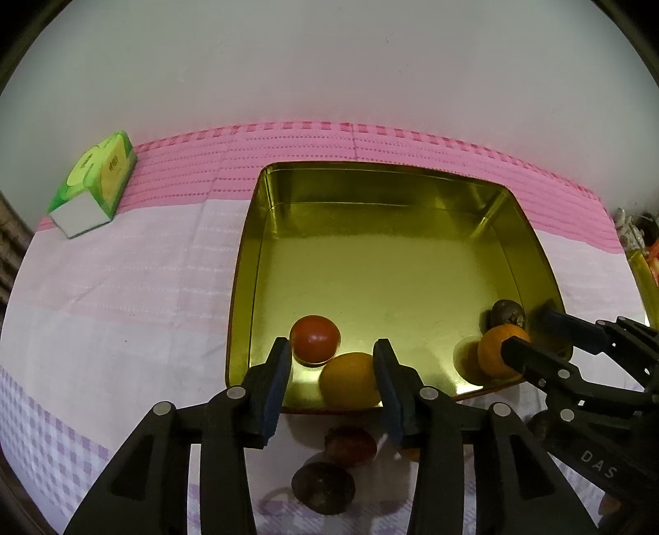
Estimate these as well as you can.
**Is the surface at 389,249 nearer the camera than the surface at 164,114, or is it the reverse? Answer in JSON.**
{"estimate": "surface at 389,249"}

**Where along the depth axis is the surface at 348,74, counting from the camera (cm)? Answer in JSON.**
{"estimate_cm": 24.1}

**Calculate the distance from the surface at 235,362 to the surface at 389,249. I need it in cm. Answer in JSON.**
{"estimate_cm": 14.7}

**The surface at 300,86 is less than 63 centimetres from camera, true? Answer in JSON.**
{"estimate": true}

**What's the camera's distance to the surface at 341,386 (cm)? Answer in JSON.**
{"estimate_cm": 11.7}

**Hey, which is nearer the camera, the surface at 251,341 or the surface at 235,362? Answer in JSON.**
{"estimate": "surface at 235,362"}

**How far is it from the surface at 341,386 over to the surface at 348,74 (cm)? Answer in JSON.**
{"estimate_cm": 33.2}

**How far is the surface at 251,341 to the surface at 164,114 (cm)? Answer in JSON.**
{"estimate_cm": 36.1}

